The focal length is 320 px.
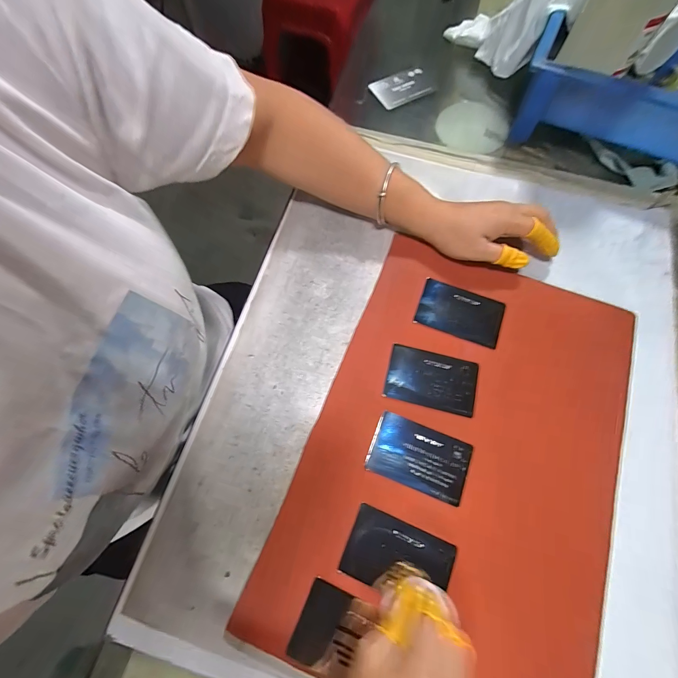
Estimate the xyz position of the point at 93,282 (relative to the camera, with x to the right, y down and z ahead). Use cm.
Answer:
(-13.1, -3.0, 17.0)

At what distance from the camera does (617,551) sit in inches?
11.51

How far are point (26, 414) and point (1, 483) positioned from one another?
0.029 metres

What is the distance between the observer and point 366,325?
322mm

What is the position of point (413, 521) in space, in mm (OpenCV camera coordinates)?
(61, 150, 259)

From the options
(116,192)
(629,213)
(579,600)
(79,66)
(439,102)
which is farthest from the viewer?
(439,102)

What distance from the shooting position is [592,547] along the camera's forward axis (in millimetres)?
264

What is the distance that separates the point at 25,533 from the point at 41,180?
16.2 cm

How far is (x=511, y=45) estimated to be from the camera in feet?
1.355

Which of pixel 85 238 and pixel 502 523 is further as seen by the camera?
pixel 502 523

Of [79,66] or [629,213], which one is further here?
[629,213]

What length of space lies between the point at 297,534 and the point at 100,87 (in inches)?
12.19

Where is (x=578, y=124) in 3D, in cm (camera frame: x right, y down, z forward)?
(27.2, -24.4, 35.9)

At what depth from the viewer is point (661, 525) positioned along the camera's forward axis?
0.918 ft

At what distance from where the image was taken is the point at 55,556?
161 millimetres

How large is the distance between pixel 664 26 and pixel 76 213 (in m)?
0.595

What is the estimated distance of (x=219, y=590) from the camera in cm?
25.2

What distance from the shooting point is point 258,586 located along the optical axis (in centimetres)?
23.8

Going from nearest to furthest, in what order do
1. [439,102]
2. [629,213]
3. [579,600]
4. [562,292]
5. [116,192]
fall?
1. [116,192]
2. [579,600]
3. [562,292]
4. [629,213]
5. [439,102]

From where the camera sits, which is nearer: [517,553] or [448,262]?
[517,553]

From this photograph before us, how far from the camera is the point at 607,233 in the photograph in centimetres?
35.7

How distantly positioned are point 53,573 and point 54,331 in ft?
0.410

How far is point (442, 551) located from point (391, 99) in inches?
20.94
